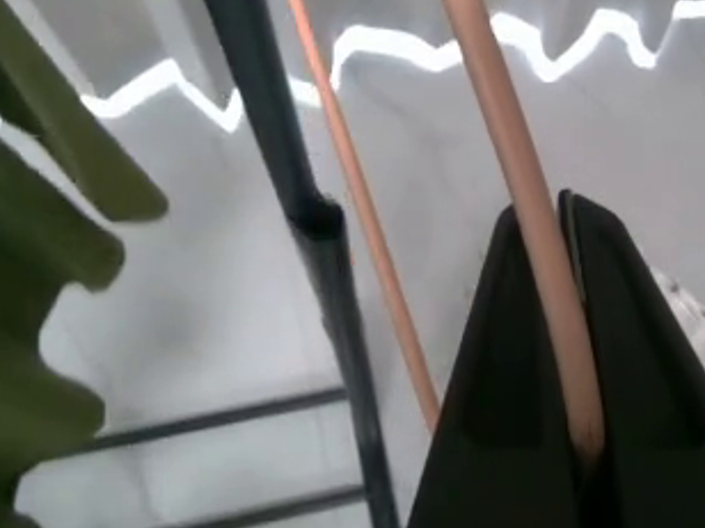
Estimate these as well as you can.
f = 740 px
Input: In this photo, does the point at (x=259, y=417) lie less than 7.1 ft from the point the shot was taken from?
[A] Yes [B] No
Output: [A]
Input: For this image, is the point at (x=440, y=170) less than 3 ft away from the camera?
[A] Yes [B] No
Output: [B]
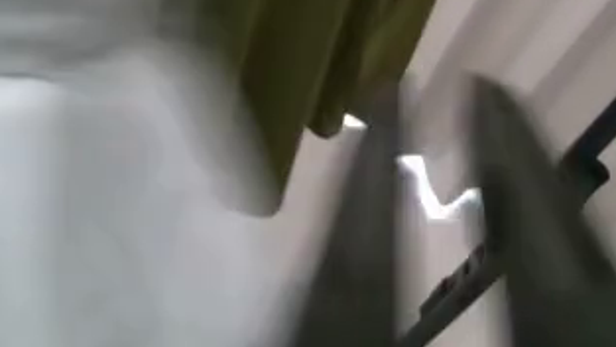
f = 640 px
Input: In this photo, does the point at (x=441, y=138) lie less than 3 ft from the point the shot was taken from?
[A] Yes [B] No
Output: [B]
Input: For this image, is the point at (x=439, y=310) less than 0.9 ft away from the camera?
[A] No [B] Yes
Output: [A]
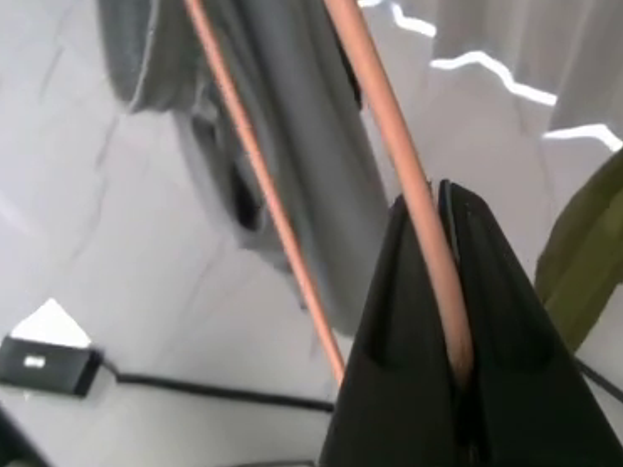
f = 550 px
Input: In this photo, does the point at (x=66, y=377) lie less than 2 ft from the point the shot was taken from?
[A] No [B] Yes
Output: [A]
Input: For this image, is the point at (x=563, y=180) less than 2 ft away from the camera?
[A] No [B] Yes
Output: [A]
